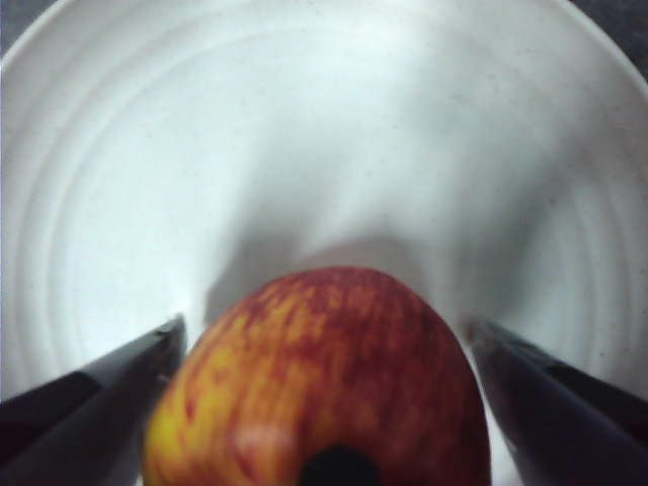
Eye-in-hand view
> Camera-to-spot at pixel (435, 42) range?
11.4 centimetres
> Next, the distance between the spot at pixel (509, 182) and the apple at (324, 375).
7.7 centimetres
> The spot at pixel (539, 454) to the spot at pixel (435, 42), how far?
9.9 centimetres
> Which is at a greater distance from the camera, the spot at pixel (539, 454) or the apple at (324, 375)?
the spot at pixel (539, 454)
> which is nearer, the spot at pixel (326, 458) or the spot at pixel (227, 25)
the spot at pixel (326, 458)
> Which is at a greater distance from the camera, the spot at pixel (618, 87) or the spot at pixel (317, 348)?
the spot at pixel (618, 87)
